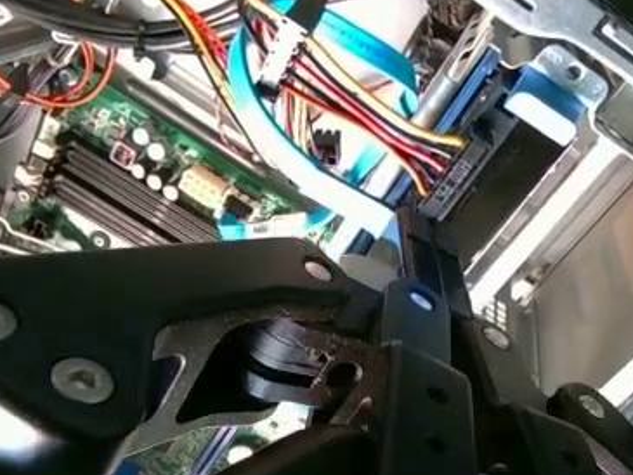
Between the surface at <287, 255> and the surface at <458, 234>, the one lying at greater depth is the surface at <458, 234>.
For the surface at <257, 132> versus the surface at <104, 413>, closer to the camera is the surface at <104, 413>.
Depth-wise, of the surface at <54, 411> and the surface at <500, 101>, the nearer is the surface at <54, 411>.
